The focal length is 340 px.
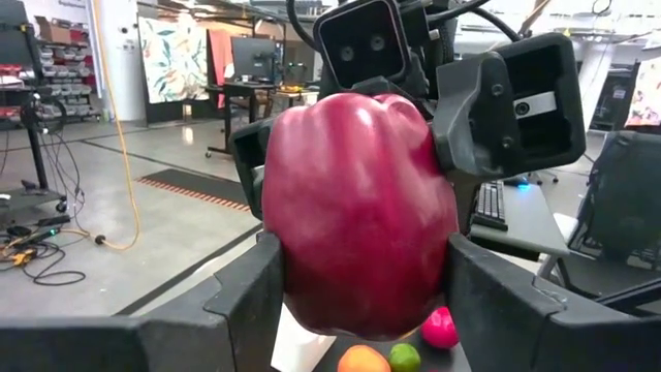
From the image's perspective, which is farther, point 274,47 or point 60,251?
point 274,47

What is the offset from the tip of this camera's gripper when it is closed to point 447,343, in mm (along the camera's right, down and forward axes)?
(182, 240, 450)

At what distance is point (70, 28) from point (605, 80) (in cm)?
779.6

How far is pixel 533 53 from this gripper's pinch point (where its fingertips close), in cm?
12.1

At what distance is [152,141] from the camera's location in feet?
17.235

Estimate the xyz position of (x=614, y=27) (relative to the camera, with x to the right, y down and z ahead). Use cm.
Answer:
(369.6, -213.2, 436.4)

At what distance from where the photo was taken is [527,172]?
156 millimetres

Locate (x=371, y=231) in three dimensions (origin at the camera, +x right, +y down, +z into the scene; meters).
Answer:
(0.010, 0.011, 0.090)

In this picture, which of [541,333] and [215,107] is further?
[215,107]

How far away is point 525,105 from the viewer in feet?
0.521

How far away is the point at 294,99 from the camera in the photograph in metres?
5.842

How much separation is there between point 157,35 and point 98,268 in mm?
5055

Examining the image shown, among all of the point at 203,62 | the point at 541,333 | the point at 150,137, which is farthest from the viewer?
the point at 203,62

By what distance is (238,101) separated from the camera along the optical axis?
539.0 centimetres

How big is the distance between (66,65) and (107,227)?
3843 millimetres

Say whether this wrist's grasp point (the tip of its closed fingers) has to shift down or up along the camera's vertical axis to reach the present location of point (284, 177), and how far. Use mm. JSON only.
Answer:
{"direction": "up", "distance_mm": 23}

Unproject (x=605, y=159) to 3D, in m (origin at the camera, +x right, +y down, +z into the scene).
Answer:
(1.226, -0.134, 1.489)

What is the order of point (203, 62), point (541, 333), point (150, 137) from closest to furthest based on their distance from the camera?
point (541, 333) → point (150, 137) → point (203, 62)

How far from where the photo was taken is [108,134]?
5.231m

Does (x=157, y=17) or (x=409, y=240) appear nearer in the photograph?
(x=409, y=240)

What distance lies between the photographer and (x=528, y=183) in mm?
1368

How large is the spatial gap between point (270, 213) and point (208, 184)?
385.2 centimetres

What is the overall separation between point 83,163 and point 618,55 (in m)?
6.981

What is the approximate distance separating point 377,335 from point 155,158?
4.928m

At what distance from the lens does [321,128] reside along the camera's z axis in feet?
0.321

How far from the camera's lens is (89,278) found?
6.594 feet

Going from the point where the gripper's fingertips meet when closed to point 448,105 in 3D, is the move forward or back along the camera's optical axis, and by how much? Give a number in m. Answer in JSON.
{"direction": "forward", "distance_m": 0.020}
